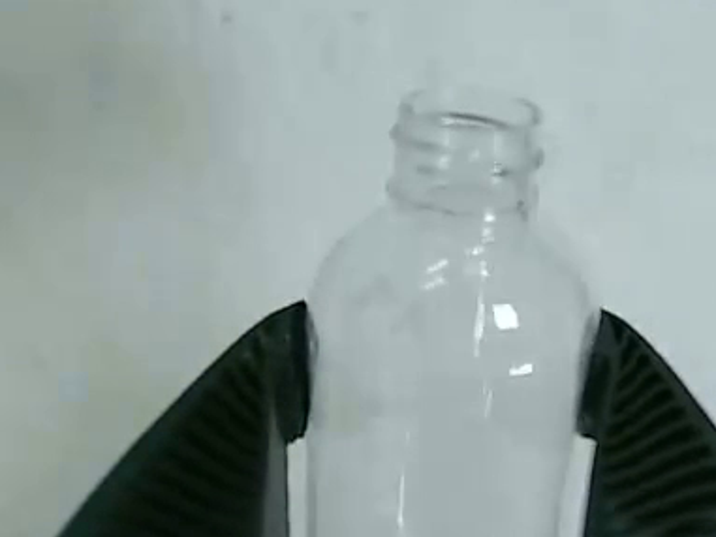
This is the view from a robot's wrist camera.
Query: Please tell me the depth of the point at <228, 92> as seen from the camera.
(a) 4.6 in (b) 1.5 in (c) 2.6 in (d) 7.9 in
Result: (d)
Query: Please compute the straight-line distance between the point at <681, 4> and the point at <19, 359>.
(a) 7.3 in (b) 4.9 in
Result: (a)
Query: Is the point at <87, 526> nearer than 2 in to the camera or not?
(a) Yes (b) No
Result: (b)
